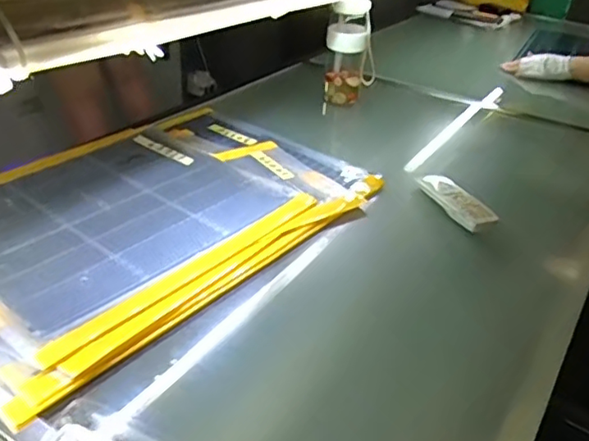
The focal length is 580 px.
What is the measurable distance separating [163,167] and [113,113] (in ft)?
3.132

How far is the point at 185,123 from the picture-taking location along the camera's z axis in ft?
3.356

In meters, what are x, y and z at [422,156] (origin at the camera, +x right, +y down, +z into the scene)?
(0.310, -0.155, 1.411)

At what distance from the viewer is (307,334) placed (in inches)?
38.32

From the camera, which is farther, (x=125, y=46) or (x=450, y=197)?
(x=450, y=197)

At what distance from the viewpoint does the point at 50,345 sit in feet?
1.872

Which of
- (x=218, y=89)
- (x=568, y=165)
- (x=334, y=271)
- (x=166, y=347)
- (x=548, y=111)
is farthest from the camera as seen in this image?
(x=218, y=89)

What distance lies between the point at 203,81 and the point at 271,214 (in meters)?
1.569

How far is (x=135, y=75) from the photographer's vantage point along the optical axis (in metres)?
1.833

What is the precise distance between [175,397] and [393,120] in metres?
0.810

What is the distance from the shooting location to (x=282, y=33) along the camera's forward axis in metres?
1.978

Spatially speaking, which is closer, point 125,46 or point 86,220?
point 125,46

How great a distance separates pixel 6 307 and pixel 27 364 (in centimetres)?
9.1

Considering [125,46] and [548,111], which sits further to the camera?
[548,111]

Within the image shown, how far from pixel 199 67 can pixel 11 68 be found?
5.714 feet

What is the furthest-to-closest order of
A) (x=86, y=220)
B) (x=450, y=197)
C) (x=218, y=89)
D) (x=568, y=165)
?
(x=218, y=89)
(x=568, y=165)
(x=450, y=197)
(x=86, y=220)

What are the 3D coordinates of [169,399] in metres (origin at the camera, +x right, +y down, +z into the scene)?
(-0.211, 0.302, 0.979)

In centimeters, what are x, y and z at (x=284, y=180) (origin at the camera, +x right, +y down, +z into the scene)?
(-1.6, -6.1, 88.9)

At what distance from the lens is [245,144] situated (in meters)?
0.988

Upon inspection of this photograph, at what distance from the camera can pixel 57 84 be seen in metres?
1.709

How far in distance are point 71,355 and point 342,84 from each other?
2.503 feet

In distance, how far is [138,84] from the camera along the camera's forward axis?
1.845 meters

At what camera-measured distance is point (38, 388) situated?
534 millimetres
